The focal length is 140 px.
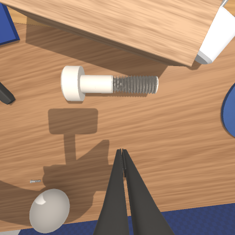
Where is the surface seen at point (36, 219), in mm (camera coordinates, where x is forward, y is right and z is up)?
(186, -109, -137)

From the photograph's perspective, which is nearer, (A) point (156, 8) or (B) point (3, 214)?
(A) point (156, 8)

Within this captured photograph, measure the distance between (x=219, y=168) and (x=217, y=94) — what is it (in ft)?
0.389

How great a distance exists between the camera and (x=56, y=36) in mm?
155

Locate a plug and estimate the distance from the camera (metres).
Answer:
(219, 34), 0.134 metres

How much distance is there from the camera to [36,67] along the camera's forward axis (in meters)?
0.167

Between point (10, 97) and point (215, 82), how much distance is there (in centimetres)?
25.3

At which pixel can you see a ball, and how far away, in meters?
(49, 211), 0.191 meters

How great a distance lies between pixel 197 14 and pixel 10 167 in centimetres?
30.1

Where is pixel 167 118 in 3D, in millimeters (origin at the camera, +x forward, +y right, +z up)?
(191, 66, -1)

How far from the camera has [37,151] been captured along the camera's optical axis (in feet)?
0.687

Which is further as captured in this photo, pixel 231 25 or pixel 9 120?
pixel 9 120

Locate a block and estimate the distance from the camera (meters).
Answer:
(130,24), 0.104 meters

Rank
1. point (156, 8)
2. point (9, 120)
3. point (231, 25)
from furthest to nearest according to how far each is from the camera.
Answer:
point (9, 120)
point (231, 25)
point (156, 8)

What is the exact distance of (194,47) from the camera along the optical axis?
110 millimetres

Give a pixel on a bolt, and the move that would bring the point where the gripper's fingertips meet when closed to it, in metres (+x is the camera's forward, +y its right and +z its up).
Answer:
(102,83), offset (0.015, -0.019, 0.067)

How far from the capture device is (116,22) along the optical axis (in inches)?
4.09

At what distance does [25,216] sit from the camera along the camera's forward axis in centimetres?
26.2

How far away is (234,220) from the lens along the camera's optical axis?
39.6 centimetres

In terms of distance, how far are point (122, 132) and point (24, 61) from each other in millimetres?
151

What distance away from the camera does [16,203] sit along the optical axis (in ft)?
0.819
